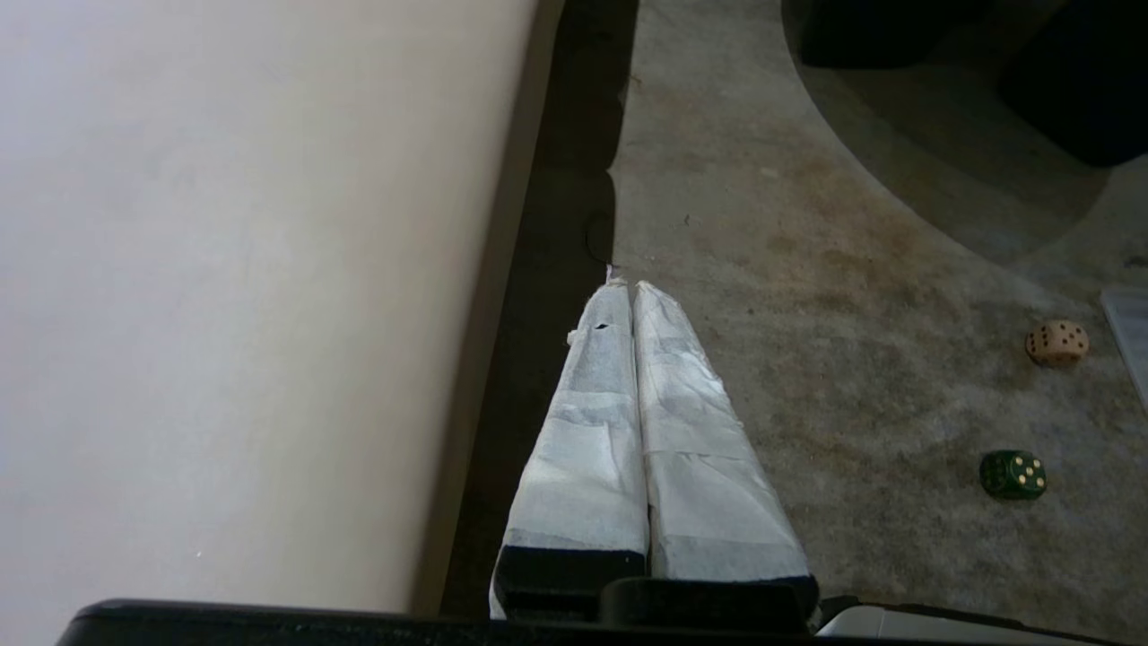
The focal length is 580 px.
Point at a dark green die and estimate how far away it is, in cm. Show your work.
Position in the image: (1014, 481)
Edges: (1013, 449), (1013, 499)
Span in the image = 499 − 449 = 50 px
Physical span ≈ 5.9 cm
Distance = focal length × physical span ÷ span in the image = 580 × 5.9 ÷ 50 = 68.4 cm
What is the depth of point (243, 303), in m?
0.28
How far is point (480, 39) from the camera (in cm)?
37.5
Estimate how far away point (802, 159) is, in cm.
94.0
